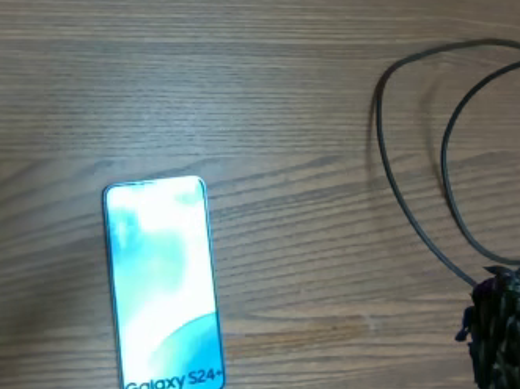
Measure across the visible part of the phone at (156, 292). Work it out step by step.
Physical size ≈ 7.4 cm
Edges: (112, 297), (213, 287)
Size in pixels = √((213 - 112)² + (297 - 287)²) = 101 px
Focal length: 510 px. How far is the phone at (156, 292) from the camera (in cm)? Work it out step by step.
Distance = focal length · physical size / size in pixels = 510 · 7.4 / 101 = 37.4 cm
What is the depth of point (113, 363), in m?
0.363
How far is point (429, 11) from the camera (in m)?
0.460
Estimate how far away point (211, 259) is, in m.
0.380
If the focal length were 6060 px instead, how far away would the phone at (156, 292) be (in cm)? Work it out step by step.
Distance = focal length · physical size / size in pixels = 6060 · 7.4 / 101 = 444.0 cm
